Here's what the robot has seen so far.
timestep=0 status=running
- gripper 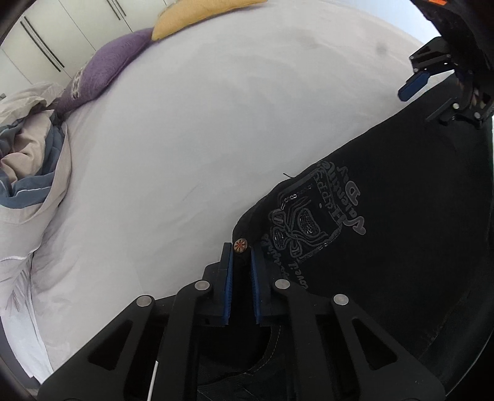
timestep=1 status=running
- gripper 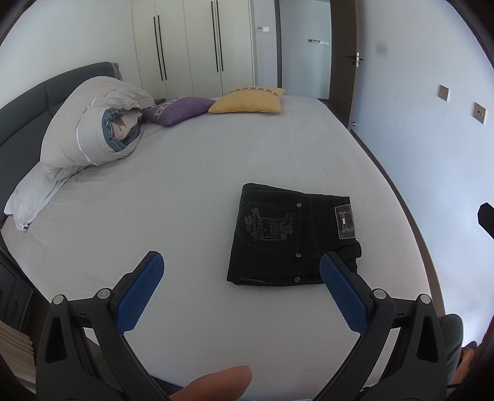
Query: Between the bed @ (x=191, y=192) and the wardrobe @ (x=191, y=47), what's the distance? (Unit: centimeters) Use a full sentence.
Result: The estimated distance from the wardrobe @ (x=191, y=47) to the bed @ (x=191, y=192) is 249.9 cm.
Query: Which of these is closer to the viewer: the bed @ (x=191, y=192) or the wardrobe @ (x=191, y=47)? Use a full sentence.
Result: Weighing the bed @ (x=191, y=192) against the wardrobe @ (x=191, y=47) for camera distance, the nearer is the bed.
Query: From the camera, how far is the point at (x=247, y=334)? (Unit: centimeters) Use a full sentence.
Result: Along the camera's viewing axis, the point at (x=247, y=334) is 34.0 cm out.
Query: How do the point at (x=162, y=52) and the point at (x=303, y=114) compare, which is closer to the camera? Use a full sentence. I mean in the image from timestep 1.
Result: Depth-wise, of the point at (x=162, y=52) and the point at (x=303, y=114), the nearer is the point at (x=303, y=114).
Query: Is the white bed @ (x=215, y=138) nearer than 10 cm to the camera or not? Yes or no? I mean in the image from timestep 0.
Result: No.
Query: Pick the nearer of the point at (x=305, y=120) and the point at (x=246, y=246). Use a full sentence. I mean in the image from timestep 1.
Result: The point at (x=305, y=120) and the point at (x=246, y=246) differ in depth, and the closer of them is the point at (x=246, y=246).
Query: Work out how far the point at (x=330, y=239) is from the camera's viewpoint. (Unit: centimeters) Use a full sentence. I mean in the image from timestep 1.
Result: From where the picture was taken, the point at (x=330, y=239) is about 47.6 cm away.
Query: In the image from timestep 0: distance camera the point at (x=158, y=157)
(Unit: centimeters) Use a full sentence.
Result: The camera is separated from the point at (x=158, y=157) by 27.1 cm.
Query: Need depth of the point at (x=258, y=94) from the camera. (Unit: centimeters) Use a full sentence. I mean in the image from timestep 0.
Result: The camera is separated from the point at (x=258, y=94) by 27.6 cm.
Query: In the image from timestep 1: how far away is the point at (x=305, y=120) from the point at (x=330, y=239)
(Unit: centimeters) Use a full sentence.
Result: The distance separating the point at (x=330, y=239) and the point at (x=305, y=120) is roughly 92.3 cm.
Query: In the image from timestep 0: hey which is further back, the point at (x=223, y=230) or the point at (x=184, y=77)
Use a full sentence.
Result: Checking the point at (x=223, y=230) against the point at (x=184, y=77), the farther from the camera turns out to be the point at (x=184, y=77).
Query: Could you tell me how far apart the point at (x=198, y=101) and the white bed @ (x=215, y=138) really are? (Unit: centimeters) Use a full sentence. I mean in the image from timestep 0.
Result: The point at (x=198, y=101) and the white bed @ (x=215, y=138) are 10.3 cm apart.
